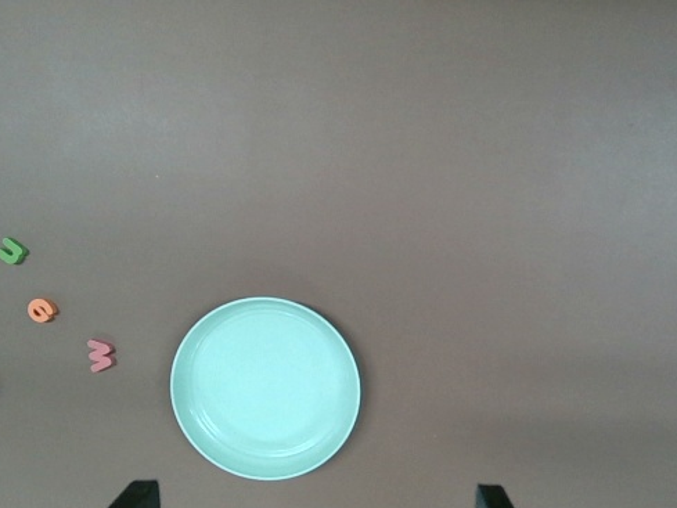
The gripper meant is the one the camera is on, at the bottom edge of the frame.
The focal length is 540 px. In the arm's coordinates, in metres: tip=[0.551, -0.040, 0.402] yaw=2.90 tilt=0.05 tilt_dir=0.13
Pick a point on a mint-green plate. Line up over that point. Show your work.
Mint-green plate: pixel (263, 375)
Spot straight below the gripper: (360, 306)
Error right in the picture ≈ -0.105 m
Error up in the picture ≈ -0.074 m
Picture right, in the arm's axes = (cos(yaw), sin(yaw)) = (cos(2.90), sin(2.90)) = (-0.971, 0.239)
Picture up, in the arm's axes = (-sin(yaw), cos(yaw)) = (-0.239, -0.971)
Move = error right × picture right + error up × picture up = -0.105 × (-0.971, 0.239) + (-0.074) × (-0.239, -0.971) = (0.120, 0.047) m
Target = tip + move = (0.551, -0.040) + (0.120, 0.047) = (0.671, 0.007) m
Length of the move = √(0.120² + 0.047²) = 0.129 m
Lined up before the move (within 0.02 m)? 0.129 ≥ 0.02, so no
